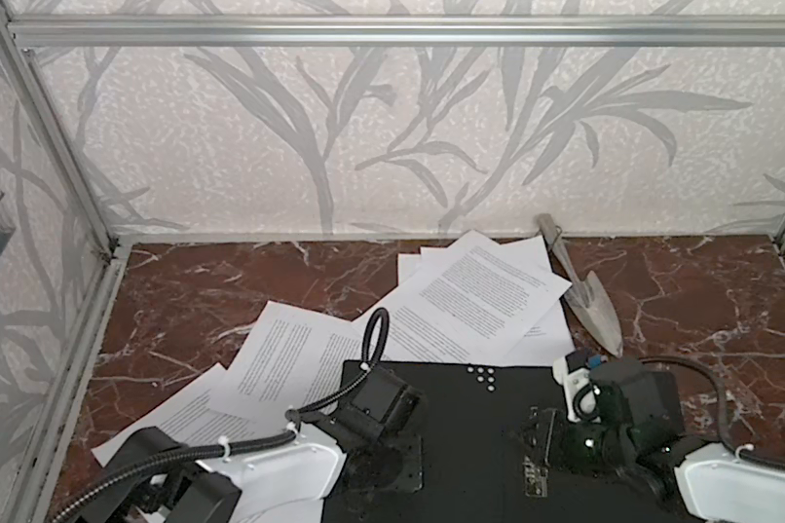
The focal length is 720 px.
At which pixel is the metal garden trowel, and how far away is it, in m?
(585, 291), 1.161 m
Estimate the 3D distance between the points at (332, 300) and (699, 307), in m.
0.594
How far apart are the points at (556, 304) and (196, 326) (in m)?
0.568
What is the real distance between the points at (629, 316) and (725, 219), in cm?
30.1
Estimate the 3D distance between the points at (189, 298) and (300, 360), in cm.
22.6
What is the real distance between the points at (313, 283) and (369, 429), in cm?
48.1
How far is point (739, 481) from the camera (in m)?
0.602
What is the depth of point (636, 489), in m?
0.716
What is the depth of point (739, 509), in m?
0.615
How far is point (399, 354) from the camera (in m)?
1.084
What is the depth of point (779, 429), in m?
1.009
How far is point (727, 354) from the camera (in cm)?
109.7
